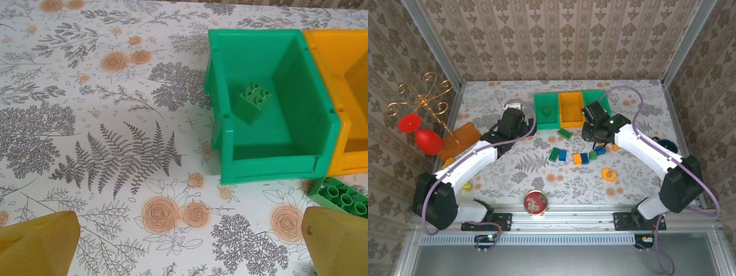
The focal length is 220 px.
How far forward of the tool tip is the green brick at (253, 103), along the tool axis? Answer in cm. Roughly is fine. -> I'd say 20 cm.
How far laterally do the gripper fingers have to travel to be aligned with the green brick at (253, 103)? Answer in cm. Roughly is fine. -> About 8 cm to the right, I think.
